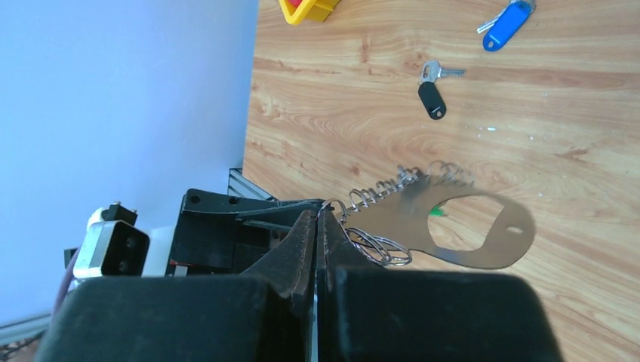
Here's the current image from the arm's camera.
(1) Checking: how far is the surface at (71, 105) from my camera right now?
Solution: 56.5 centimeters.
(2) Tell me how far into the scene the surface at (537, 137) sits, measured from the camera.
Solution: 30.1 centimeters.
(3) Kindly provide the distance between the surface at (537, 137) and the surface at (509, 79).
Solution: 6.4 centimeters.
(4) Which one is less deep in the scene, the surface at (509, 79) or the surface at (148, 20)?
Solution: The surface at (509, 79).
(5) Kindly provide the distance between the surface at (103, 135) and the surface at (38, 177).
Solution: 12.6 centimeters.
(6) Along the viewing direction, how far away is the surface at (38, 177)?
Solution: 56.9 centimeters.
(7) Measure the straight-line distance from the surface at (32, 316) to the surface at (148, 20).
Solution: 62.3 centimeters.
(8) How far is the surface at (103, 135) from me, looking through this camera?
Solution: 60.9 centimeters.
